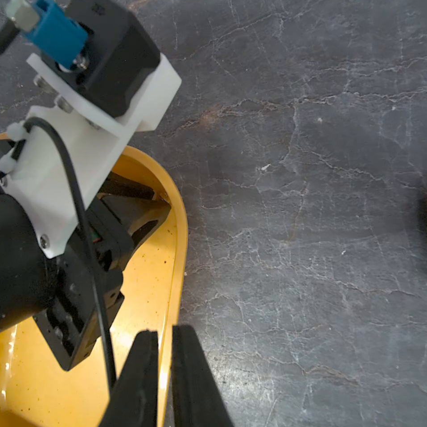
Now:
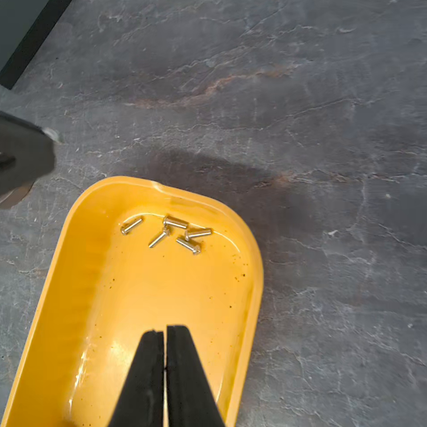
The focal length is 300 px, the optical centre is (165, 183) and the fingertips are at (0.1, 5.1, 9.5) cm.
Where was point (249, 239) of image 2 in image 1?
[171, 187]
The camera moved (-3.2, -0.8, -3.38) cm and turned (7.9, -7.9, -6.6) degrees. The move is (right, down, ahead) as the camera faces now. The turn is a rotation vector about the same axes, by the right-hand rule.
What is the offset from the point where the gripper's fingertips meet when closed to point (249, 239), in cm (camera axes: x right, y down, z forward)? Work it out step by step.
Match in image 1: (171, 187)
Lens distortion: small
Without the rotation = (171, 187) rotated by (-7.9, 7.9, 6.6) degrees = (210, 232)
Disparity in x = 210 − 249 = -39 px
Pixels from centre = 210 − 165 = 45 px
Depth = (focal length × move right − pixels from centre × move ahead) ÷ disparity = (300 × (-3.2) − 45 × (-3.38)) ÷ (-39) = (-960 − (-152.1)) ÷ (-39) = -807.9 ÷ (-39) = 20.7 cm
Right of the camera ≈ 5.8 cm
Down from the camera ≈ 3.6 cm
From the fingertips = (right, down, depth) − fingertips = (5.8, 3.6, 20.7) − (0.1, 5.1, 9.5) = (5.7, -1.5, 11.2) cm
Between the fingers? no
